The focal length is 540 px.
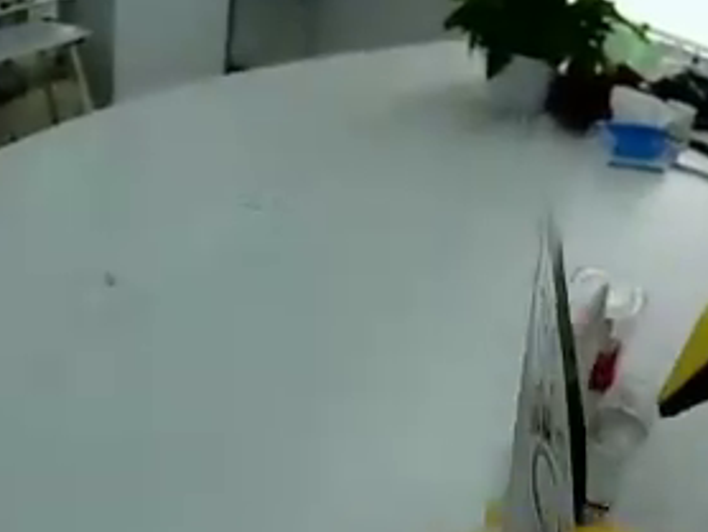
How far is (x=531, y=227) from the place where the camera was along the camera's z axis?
2.056ft

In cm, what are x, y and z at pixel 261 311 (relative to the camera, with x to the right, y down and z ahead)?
(-8.5, 3.9, 47.9)

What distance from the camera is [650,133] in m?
0.812

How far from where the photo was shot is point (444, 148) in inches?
32.39

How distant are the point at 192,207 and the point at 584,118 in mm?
797

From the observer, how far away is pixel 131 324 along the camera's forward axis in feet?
1.510

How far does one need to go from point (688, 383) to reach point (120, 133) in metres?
0.917

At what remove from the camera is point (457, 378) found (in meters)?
0.413

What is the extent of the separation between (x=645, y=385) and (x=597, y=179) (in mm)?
472

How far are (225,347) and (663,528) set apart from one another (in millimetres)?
359

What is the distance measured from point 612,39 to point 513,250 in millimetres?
651

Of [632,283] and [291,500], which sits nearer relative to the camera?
[291,500]

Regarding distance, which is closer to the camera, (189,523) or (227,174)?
(189,523)

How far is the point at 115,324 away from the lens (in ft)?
1.503

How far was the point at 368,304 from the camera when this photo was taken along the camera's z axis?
489mm

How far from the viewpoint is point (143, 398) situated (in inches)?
15.34

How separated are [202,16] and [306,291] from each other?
2.632 m

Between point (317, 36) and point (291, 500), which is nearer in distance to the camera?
point (291, 500)

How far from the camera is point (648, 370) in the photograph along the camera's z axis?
0.416 m

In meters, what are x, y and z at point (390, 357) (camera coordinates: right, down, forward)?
(0.029, 0.073, 0.431)

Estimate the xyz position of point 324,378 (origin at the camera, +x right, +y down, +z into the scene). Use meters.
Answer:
(-0.025, 0.084, 0.412)

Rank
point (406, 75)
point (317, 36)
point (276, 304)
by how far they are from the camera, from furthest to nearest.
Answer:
point (317, 36)
point (406, 75)
point (276, 304)

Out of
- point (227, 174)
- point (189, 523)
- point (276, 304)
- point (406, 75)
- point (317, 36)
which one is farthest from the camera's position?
point (317, 36)
